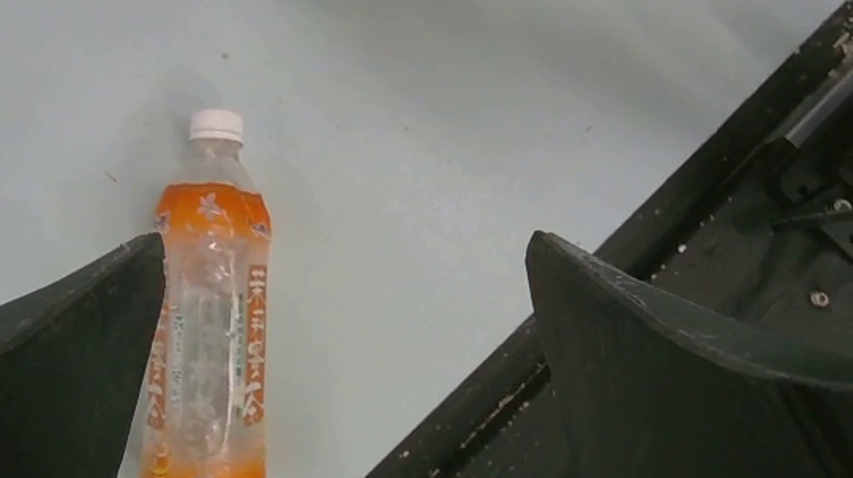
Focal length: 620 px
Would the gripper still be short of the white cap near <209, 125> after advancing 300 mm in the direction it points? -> No
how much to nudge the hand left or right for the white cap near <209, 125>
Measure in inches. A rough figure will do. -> Estimate: 3 in left.
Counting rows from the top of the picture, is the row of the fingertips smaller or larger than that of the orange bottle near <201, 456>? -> The row number is smaller for the fingertips.
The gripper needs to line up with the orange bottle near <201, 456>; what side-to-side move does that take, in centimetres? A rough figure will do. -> Estimate: 7 cm left.
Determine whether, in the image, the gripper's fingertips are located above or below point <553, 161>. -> In the image, the gripper's fingertips are below point <553, 161>.
